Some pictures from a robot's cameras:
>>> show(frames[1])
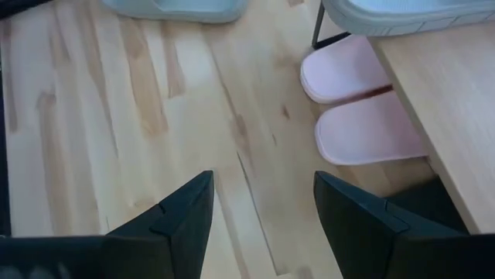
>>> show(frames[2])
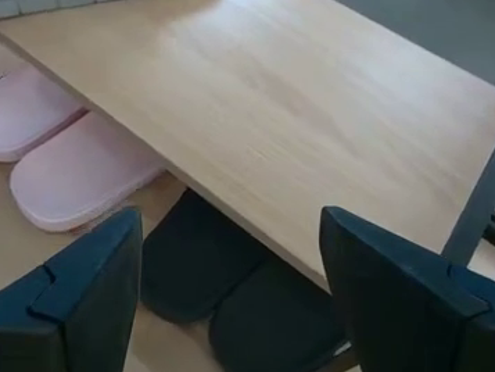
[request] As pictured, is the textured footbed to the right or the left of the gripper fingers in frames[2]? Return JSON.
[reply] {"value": "left"}
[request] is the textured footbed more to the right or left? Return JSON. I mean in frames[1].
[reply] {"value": "right"}
